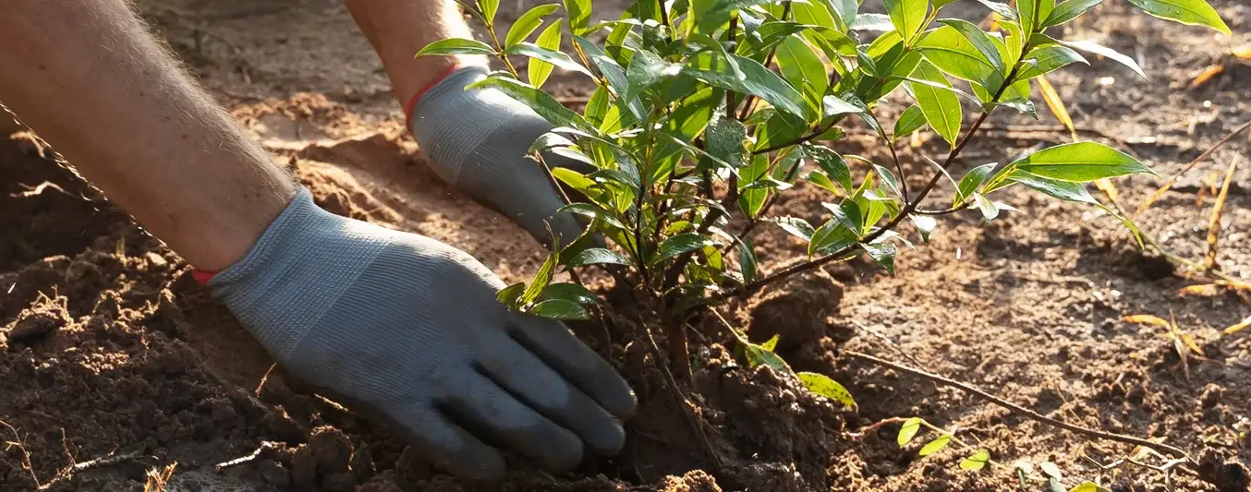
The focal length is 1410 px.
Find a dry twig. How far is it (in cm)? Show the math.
Pixel: (1022, 409)
Edges: (847, 351), (1197, 463)
Size in pixels = √((1197 - 847)² + (463 - 351)²) = 367 px
True size ≈ 19.4 cm
Distance from the camera = focal length · true size / size in pixels = 1410 · 19.4 / 367 = 74.5 cm
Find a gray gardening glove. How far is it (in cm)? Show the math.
Pixel: (423, 343)
Edges: (247, 258), (622, 441)
Size in pixels = √((622 - 247)² + (441 - 258)²) = 417 px
True size ≈ 22.1 cm
Distance from the camera = focal length · true size / size in pixels = 1410 · 22.1 / 417 = 74.7 cm
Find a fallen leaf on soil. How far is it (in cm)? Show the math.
Pixel: (1218, 218)
Edges: (1206, 268), (1232, 160)
Size in pixels = √((1232 - 1206)² + (268 - 160)²) = 111 px
True size ≈ 7.1 cm
Distance from the camera = focal length · true size / size in pixels = 1410 · 7.1 / 111 = 90.2 cm
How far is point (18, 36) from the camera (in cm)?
70.2
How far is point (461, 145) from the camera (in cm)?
87.7
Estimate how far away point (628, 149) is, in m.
0.611
